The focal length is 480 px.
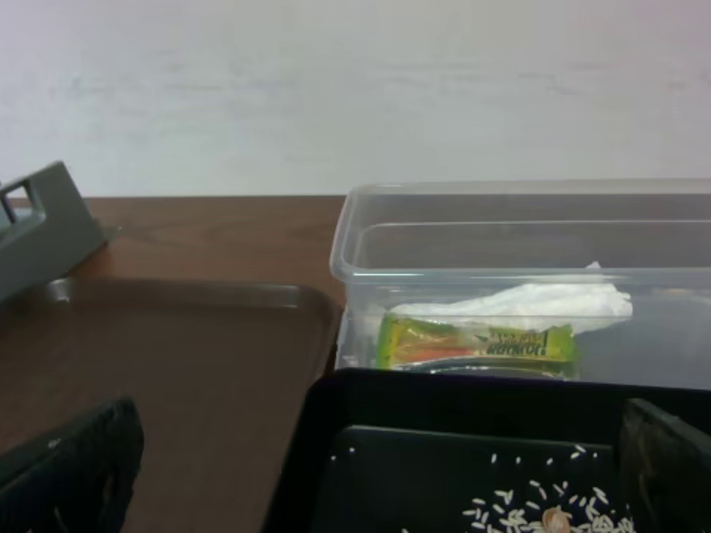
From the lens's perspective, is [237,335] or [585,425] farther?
[237,335]

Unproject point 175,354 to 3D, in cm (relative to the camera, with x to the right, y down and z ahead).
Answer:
(-13.8, 6.8, 37.3)

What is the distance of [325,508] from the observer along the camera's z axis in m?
0.258

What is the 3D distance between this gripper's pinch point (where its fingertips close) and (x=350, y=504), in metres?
0.189

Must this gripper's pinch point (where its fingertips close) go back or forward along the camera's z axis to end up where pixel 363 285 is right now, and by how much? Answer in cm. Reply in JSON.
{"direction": "forward", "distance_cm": 17.3}

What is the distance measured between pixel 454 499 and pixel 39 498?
0.231 m

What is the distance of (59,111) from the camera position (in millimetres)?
606

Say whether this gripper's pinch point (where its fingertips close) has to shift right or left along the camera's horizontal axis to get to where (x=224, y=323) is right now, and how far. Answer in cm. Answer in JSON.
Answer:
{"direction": "left", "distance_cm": 11.2}

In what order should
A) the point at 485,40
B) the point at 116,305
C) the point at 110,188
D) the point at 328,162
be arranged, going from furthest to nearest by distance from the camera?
the point at 110,188
the point at 328,162
the point at 485,40
the point at 116,305

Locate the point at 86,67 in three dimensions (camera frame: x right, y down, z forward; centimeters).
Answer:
(-31.8, -23.6, 57.4)

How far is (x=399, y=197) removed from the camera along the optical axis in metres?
0.365

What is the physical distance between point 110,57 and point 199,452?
19.19 inches

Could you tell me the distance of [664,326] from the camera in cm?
29.3

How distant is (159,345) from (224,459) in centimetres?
13.3

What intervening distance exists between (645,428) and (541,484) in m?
0.204

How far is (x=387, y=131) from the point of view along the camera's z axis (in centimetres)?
57.4

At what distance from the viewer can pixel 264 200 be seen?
24.55 inches

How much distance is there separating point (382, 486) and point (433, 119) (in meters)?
0.424

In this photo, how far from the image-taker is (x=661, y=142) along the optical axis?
1.787ft

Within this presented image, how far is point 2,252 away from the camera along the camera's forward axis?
1.392 ft

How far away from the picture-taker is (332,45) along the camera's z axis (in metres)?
0.531

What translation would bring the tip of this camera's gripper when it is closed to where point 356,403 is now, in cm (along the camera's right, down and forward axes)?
(-0.2, 5.0, 20.2)

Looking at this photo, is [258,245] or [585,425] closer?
[585,425]

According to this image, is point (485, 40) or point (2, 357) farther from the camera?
point (485, 40)

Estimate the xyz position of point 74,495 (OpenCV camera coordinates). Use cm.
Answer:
(-4.4, 3.6, 7.7)

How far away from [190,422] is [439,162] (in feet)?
1.355

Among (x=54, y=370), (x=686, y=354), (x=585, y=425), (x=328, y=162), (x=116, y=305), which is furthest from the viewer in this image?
(x=328, y=162)
